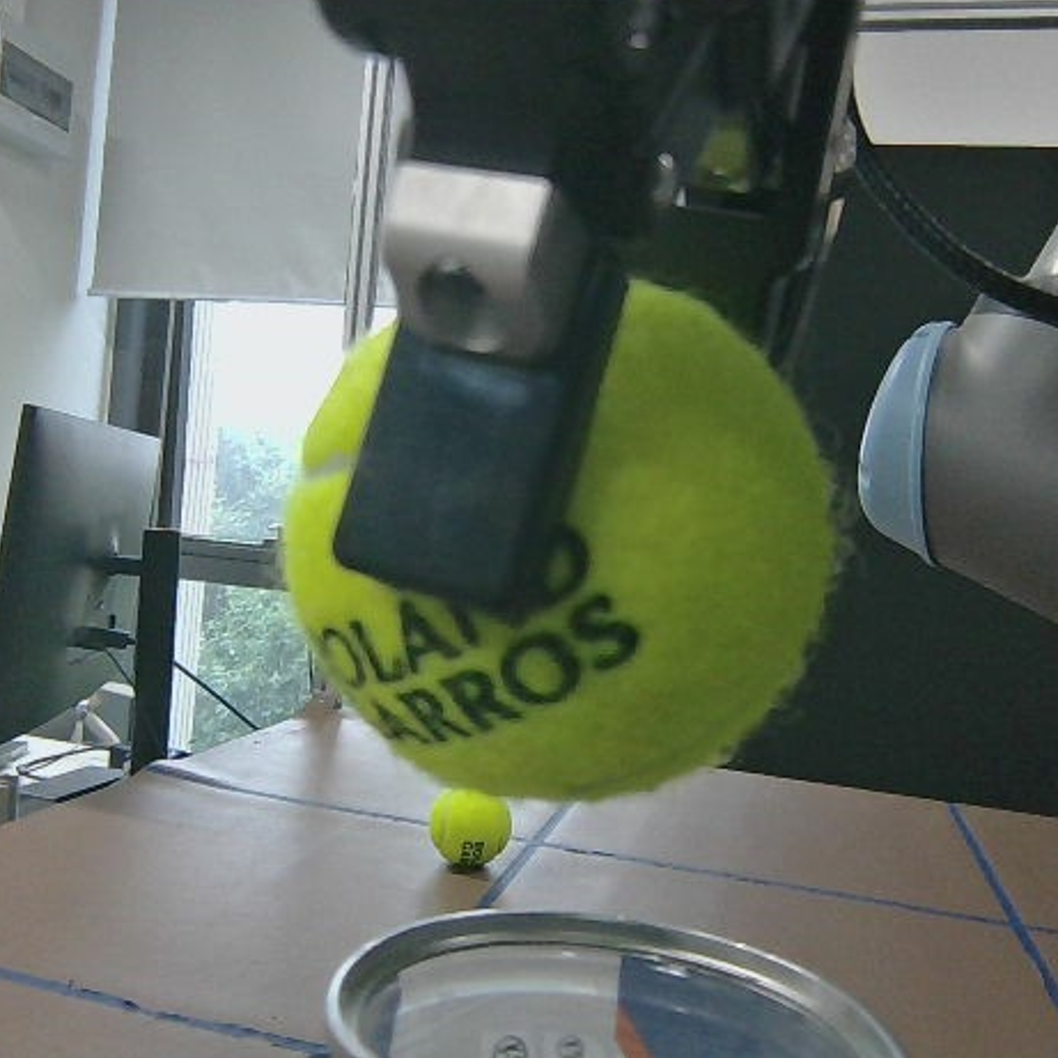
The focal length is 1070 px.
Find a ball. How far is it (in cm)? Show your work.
Location: (467, 818)
Opposite edges: (430, 829), (510, 829)
Apparent span = 510 - 430 = 80 px
Actual span ≈ 6.5 cm
Distance from the camera = focal length × actual span / apparent span = 1070 × 6.5 / 80 = 86.9 cm
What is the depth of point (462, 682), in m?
0.177
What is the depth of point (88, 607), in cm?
119.4
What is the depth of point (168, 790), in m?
1.001
